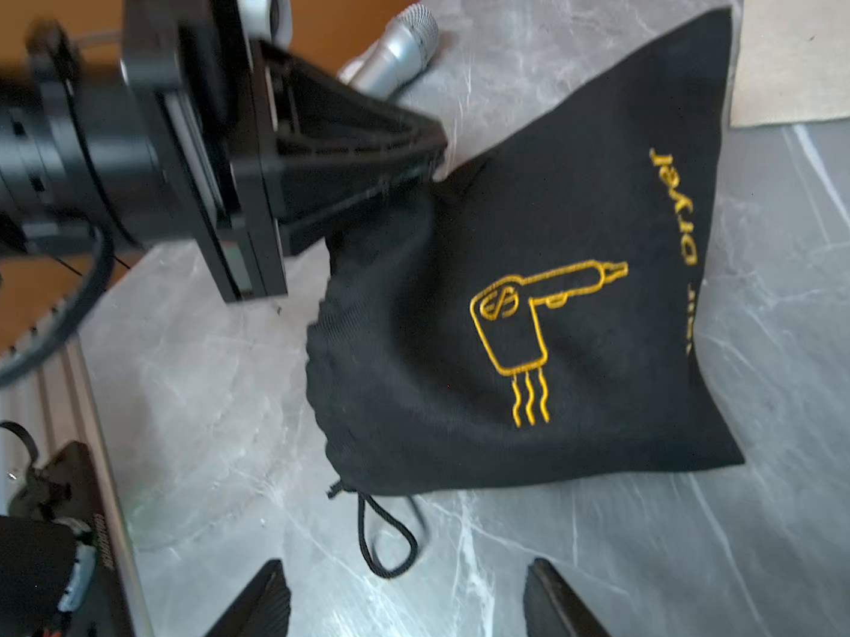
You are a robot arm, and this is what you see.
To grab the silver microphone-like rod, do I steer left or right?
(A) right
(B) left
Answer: (B)
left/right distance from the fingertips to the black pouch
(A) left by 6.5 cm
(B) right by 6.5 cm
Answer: (B)
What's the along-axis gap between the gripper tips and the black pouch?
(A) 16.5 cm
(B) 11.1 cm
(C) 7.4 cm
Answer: (B)
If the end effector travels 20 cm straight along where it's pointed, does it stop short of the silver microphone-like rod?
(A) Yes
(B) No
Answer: (A)
